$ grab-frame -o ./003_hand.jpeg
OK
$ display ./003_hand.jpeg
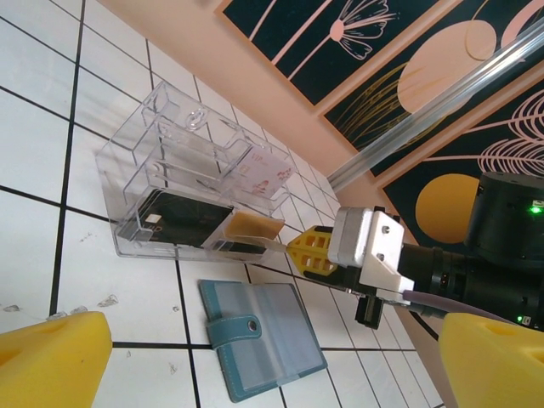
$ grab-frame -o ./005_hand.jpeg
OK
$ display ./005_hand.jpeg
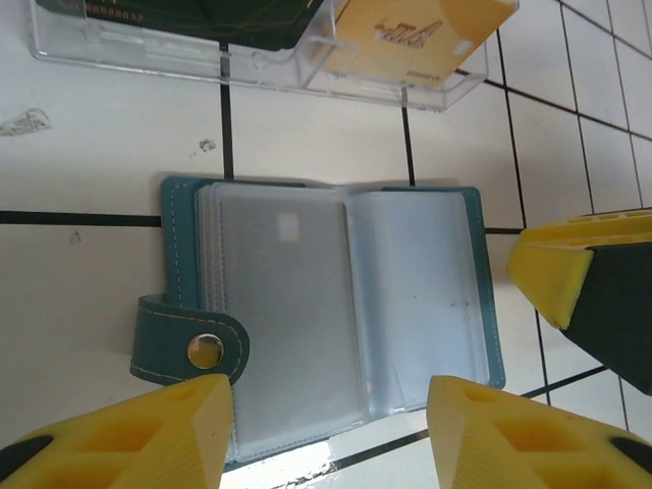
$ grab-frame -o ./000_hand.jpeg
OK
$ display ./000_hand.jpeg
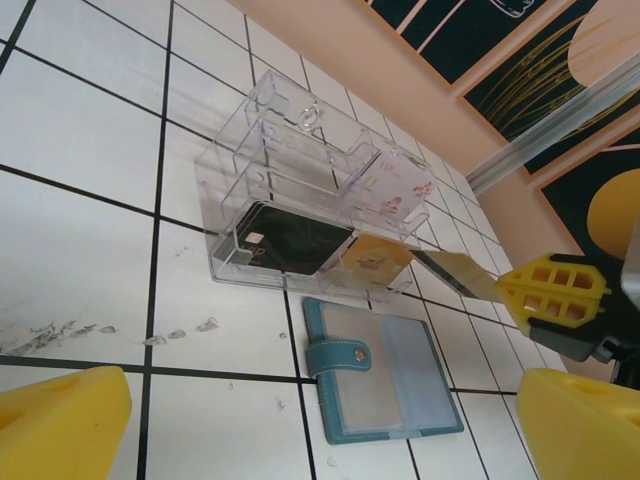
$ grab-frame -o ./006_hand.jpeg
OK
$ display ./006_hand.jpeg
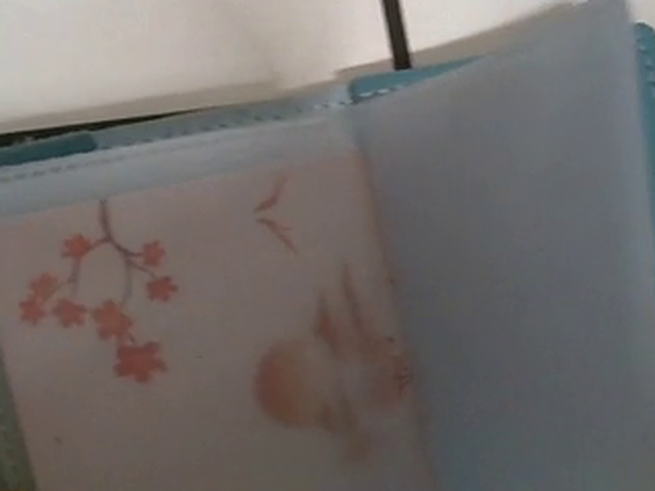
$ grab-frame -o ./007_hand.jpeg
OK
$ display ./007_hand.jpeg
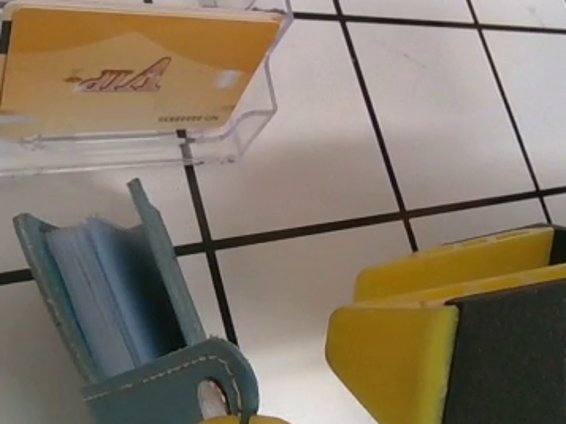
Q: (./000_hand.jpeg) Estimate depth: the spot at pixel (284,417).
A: 23.7 cm.
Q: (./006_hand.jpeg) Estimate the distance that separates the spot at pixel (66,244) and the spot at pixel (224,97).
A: 3.8 cm.
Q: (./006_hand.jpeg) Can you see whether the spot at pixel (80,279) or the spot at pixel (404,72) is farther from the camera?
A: The spot at pixel (404,72).
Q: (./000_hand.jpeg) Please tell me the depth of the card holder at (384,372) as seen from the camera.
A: 30.7 cm.
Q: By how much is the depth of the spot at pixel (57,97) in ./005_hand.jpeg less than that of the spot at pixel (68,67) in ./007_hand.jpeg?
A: 5.6 cm.
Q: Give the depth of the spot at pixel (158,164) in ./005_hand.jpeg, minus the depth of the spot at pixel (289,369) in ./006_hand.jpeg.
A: 4.1 cm.
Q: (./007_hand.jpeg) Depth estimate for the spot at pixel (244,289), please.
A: 23.1 cm.
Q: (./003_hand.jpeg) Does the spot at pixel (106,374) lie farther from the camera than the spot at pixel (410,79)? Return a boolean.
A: False
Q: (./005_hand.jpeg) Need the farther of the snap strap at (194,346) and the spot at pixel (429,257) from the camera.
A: The spot at pixel (429,257).
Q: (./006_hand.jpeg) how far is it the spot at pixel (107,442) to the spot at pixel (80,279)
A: 1.9 cm.
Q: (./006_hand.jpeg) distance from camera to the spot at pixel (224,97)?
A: 12.1 cm.
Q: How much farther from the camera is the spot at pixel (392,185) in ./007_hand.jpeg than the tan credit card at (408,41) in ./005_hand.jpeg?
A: 10.3 cm.
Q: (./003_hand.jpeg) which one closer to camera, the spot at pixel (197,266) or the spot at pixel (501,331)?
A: The spot at pixel (501,331).
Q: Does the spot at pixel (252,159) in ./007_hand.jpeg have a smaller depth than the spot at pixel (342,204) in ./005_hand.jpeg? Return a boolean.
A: False
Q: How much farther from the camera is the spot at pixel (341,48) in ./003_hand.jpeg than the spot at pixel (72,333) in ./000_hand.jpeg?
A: 51.3 cm.
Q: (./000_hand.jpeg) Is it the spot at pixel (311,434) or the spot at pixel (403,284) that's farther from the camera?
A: The spot at pixel (403,284).
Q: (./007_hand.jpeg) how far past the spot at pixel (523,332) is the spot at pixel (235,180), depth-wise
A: 12.0 cm.
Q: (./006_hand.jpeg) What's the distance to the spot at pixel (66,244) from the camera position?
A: 9.4 cm.
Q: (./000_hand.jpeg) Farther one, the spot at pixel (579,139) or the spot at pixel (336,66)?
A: The spot at pixel (579,139).
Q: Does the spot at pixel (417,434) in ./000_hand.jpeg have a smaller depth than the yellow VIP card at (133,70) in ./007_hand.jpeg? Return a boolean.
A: False
